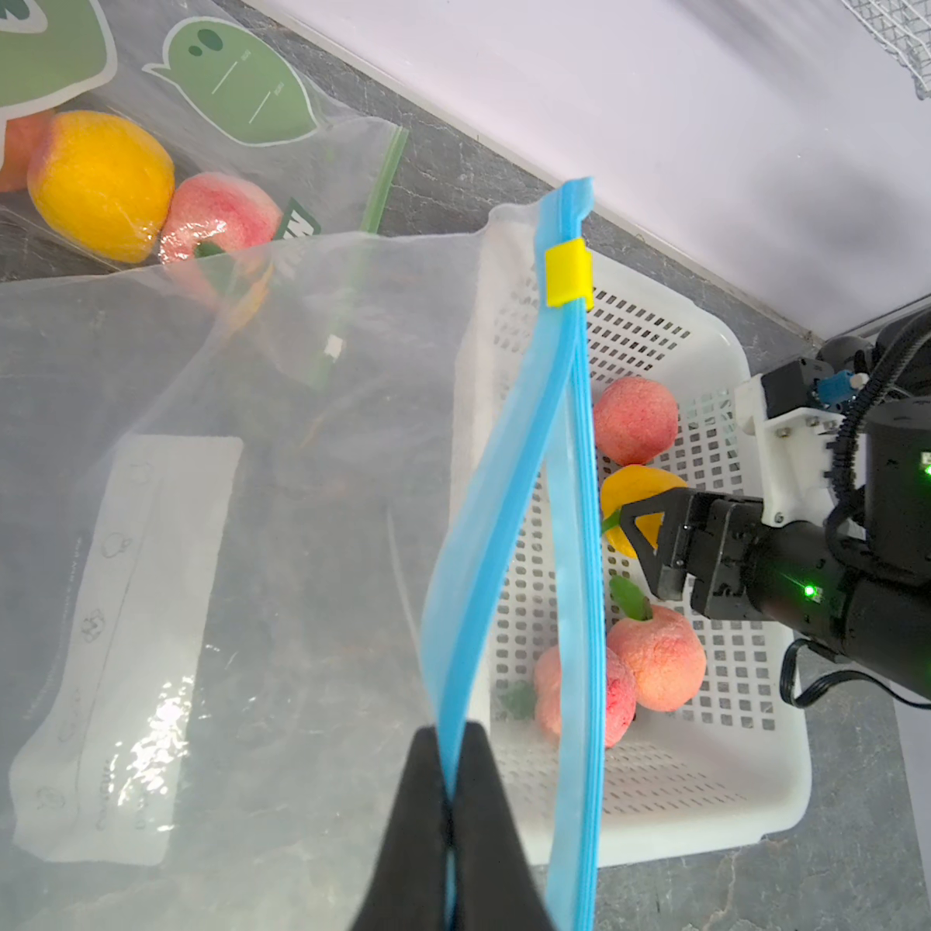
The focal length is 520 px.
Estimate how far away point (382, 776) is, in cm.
31.2
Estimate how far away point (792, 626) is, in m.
0.26
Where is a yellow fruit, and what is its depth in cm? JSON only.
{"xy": [99, 166], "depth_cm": 27.3}
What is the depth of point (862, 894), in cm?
49.3
